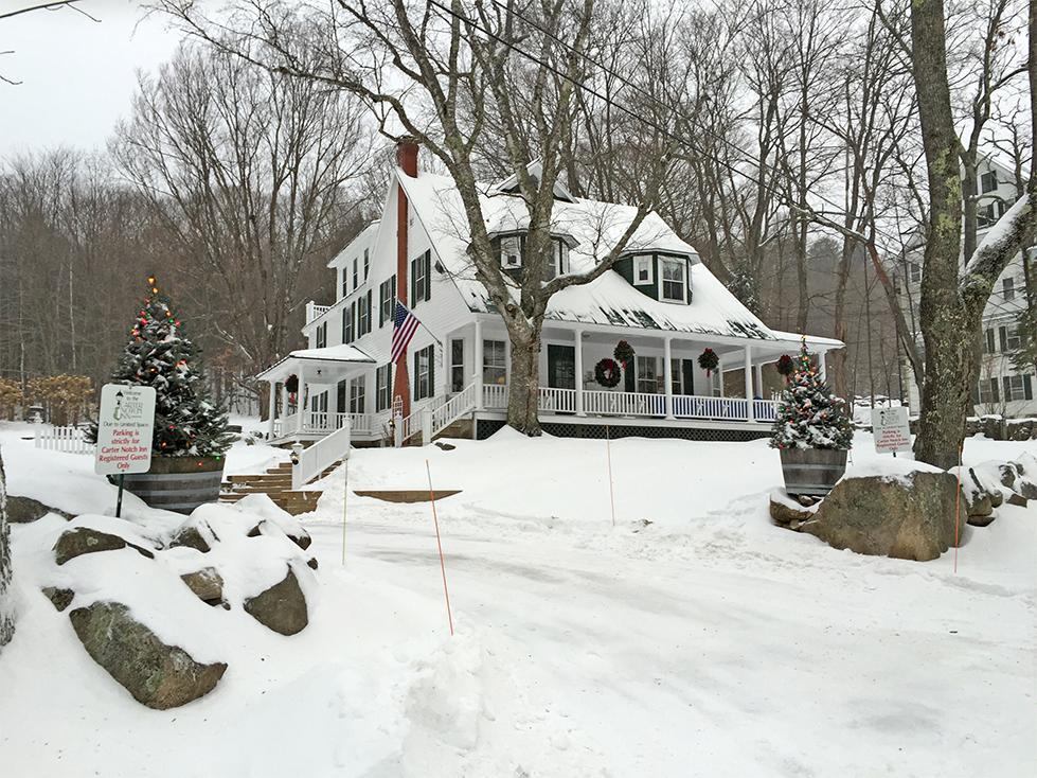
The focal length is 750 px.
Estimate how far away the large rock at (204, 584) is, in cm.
464.1
